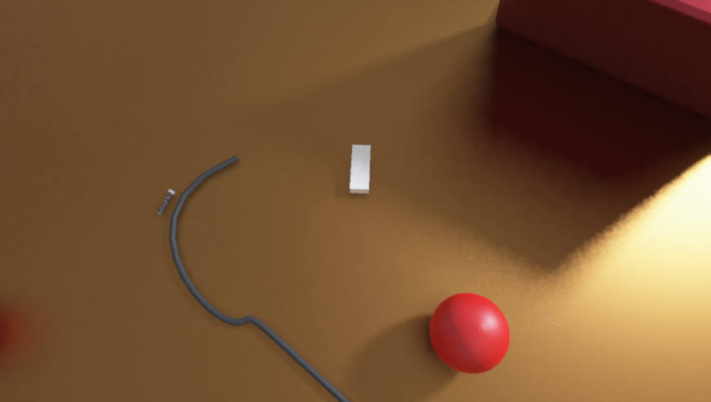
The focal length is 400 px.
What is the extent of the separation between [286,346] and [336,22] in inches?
15.47

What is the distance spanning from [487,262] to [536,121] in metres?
0.181

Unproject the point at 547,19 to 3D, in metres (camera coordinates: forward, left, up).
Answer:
(0.431, -0.204, 0.193)

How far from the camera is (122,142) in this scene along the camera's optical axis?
45.1cm

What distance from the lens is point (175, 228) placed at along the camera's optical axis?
1.351 feet

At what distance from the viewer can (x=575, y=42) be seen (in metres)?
0.452

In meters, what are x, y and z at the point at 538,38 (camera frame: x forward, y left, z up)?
(0.496, -0.224, 0.199)

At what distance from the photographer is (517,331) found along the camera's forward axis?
383 mm

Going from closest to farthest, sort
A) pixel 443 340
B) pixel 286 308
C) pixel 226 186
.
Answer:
1. pixel 443 340
2. pixel 286 308
3. pixel 226 186

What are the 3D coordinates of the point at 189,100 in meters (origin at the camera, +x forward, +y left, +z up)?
(0.472, 0.193, 0.117)

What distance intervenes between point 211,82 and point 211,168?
118mm

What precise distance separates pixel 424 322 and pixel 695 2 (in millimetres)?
542

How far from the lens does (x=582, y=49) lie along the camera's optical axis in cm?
46.3

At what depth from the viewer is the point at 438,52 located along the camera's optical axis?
502 millimetres

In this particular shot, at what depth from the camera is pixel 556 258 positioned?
1.341 ft

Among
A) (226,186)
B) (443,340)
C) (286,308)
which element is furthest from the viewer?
(226,186)

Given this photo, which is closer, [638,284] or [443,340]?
[443,340]

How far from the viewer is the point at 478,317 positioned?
0.323 meters

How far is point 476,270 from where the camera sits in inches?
15.89

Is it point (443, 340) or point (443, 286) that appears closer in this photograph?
point (443, 340)

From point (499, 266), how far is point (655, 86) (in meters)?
0.285

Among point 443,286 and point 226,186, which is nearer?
point 443,286

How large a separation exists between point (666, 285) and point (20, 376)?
0.615m
